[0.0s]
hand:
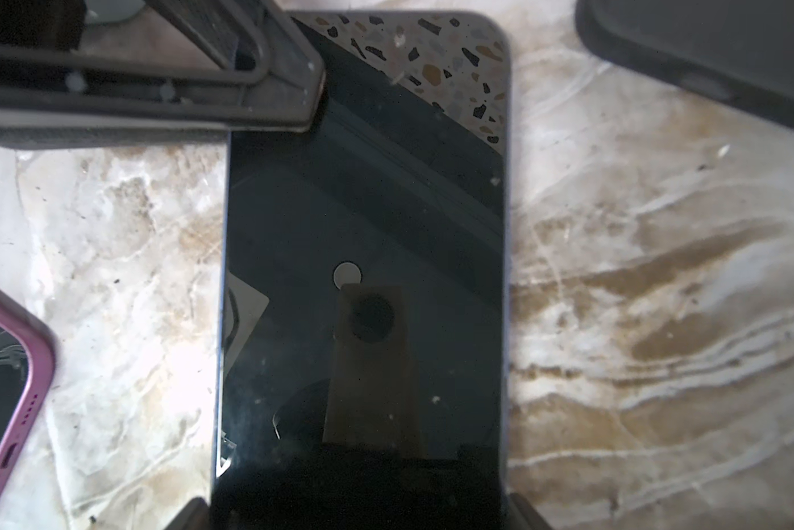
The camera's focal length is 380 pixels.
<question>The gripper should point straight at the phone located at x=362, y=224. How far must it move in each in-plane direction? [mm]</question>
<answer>Right: 3 mm and up: 59 mm.</answer>
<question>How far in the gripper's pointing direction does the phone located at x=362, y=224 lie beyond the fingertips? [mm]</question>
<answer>33 mm.</answer>
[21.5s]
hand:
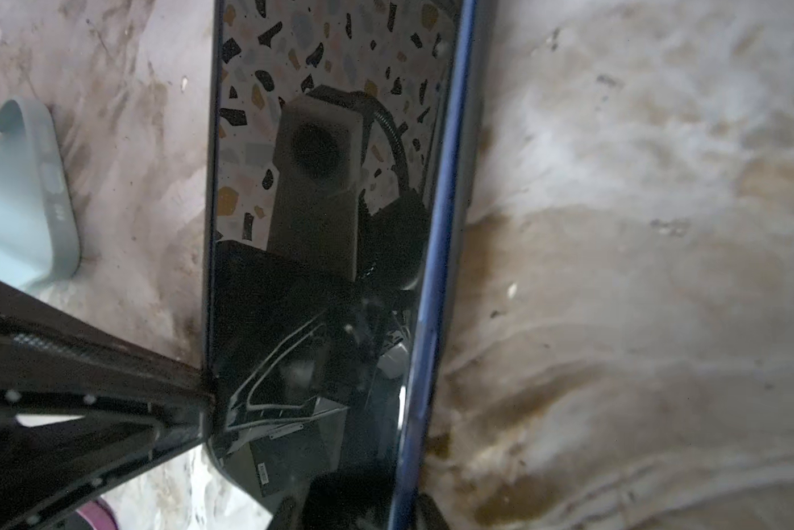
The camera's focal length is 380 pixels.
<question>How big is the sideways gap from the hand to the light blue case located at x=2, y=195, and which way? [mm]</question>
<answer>Left: 179 mm.</answer>
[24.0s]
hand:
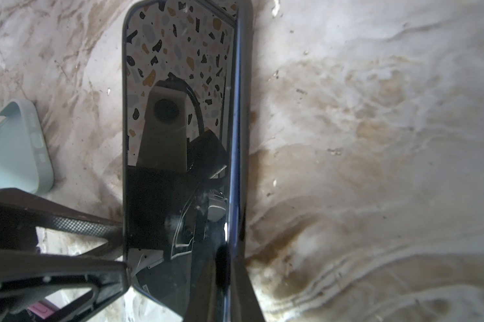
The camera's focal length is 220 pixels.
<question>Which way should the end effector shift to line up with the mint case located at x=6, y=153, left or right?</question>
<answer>Left.</answer>
